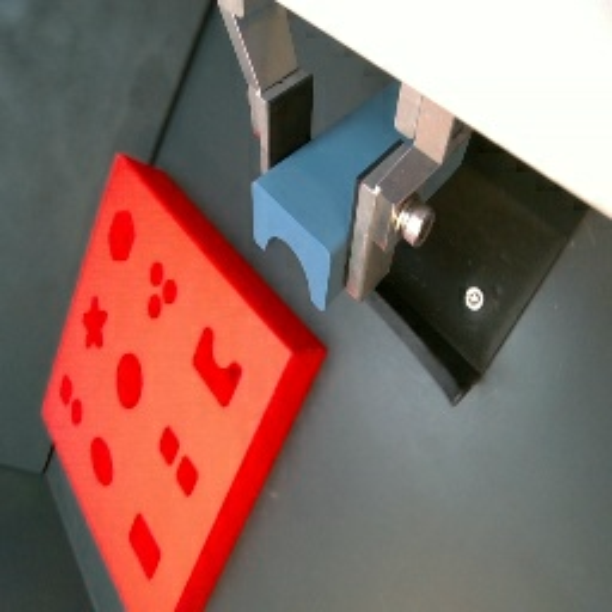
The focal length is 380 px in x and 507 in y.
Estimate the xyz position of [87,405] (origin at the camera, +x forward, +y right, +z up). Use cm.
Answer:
(34.9, -19.9, -6.8)

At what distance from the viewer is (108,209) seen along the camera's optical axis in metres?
0.340

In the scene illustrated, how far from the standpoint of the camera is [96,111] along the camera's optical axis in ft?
1.164

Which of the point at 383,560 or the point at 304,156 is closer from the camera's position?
the point at 304,156

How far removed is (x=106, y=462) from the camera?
343 mm

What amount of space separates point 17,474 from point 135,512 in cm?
27.5

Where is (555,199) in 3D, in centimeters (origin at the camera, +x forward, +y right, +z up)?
(19.0, 13.2, 4.2)

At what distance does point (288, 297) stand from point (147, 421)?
0.137 meters

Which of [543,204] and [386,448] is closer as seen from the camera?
[543,204]

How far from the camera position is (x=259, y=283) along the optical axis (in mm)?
294

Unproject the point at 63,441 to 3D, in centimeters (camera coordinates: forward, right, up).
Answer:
(36.9, -23.5, -9.9)

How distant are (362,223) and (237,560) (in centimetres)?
27.4

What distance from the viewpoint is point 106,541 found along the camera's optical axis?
1.070ft

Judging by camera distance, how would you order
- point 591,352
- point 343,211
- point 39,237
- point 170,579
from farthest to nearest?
point 39,237 → point 170,579 → point 591,352 → point 343,211

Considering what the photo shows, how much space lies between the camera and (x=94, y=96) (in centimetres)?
35.0

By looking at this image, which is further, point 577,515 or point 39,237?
point 39,237

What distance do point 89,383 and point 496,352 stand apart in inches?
13.33

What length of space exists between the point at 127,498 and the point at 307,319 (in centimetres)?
19.1

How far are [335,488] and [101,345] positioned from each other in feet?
0.775

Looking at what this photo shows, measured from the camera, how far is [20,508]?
44.7 cm

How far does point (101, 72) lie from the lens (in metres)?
0.345

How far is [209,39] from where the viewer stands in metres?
0.349

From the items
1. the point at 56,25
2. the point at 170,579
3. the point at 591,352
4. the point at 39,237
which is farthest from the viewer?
the point at 39,237
